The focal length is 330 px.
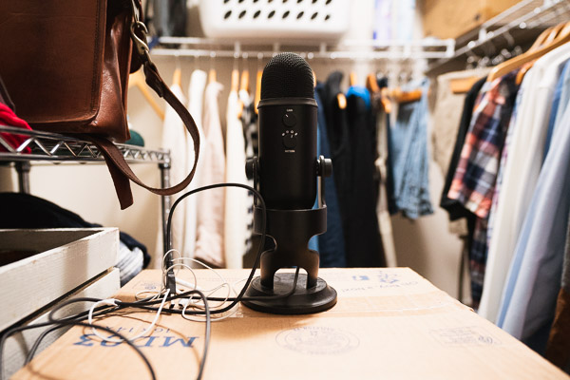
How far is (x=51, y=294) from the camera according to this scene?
387 millimetres

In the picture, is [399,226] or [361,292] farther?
[399,226]

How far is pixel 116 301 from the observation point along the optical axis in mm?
427

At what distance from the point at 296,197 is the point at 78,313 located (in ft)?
1.04

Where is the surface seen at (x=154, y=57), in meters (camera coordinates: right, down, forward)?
(-0.51, -0.52, 1.31)

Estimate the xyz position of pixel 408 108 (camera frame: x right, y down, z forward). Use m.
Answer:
(0.46, -0.30, 1.24)

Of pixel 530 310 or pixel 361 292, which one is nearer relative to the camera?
pixel 361 292

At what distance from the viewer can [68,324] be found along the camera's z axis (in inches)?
13.9

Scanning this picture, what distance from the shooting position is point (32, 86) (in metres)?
0.45

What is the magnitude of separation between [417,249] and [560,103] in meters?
0.93

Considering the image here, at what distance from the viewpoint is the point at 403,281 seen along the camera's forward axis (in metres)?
0.57

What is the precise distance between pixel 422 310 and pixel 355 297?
9cm

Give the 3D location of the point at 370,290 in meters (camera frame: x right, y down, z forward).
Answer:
(0.14, 0.16, 0.53)

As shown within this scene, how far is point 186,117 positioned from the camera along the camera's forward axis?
1.75ft

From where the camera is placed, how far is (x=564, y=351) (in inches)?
22.1

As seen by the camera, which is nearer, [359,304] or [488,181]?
[359,304]

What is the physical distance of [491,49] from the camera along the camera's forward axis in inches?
48.8

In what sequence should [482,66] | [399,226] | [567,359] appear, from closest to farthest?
[567,359]
[482,66]
[399,226]

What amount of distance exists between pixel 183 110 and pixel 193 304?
0.29 metres

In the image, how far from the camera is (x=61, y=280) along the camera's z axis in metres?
0.40

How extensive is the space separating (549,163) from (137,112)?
4.27 ft

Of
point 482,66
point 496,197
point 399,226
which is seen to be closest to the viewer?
point 496,197

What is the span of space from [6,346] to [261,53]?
1.12m
